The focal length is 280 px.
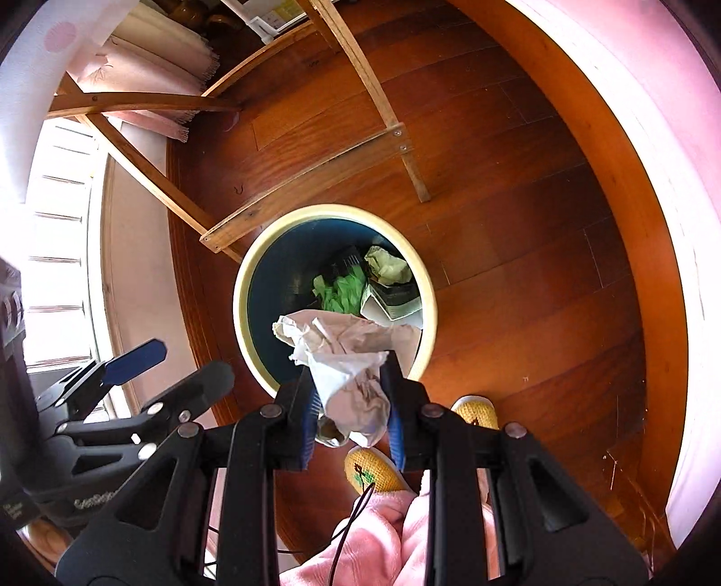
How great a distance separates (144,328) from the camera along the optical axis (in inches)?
18.51

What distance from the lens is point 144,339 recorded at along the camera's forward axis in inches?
18.13

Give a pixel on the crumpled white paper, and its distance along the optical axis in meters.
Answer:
(345, 361), 0.103 meters

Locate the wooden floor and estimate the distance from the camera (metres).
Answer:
(518, 189), 0.419 metres

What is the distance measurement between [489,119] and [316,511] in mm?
1016

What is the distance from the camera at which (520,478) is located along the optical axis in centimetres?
4.5

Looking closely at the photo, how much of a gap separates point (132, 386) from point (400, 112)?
30.30 inches

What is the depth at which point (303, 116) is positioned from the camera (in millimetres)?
578

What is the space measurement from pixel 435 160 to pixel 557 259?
29.1 centimetres

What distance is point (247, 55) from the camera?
621mm

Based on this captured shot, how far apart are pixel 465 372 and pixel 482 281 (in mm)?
165

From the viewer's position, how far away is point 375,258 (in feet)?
1.340

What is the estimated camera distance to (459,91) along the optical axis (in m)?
0.451

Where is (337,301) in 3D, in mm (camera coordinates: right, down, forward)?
(-23, 26, 394)

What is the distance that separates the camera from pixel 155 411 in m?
0.083

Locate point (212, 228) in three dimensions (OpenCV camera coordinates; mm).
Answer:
(-253, -99, 447)

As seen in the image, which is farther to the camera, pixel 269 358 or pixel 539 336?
pixel 539 336

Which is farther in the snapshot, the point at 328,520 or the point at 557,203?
the point at 328,520

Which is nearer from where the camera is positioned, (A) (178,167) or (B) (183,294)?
(B) (183,294)
